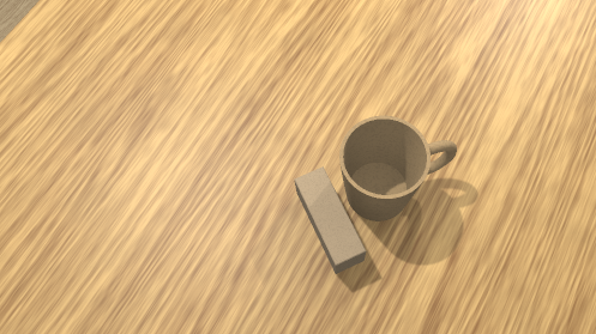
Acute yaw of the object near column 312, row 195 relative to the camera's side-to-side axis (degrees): 66
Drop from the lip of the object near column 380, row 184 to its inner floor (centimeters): 8.0
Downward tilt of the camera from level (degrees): 67
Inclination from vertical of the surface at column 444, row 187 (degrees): 90
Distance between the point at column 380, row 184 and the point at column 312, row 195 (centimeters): 7.6
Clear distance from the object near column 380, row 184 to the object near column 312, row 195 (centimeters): 0.9
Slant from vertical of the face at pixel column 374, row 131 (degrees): 4
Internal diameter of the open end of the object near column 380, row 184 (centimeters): 6.9
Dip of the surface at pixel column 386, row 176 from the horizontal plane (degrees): 0
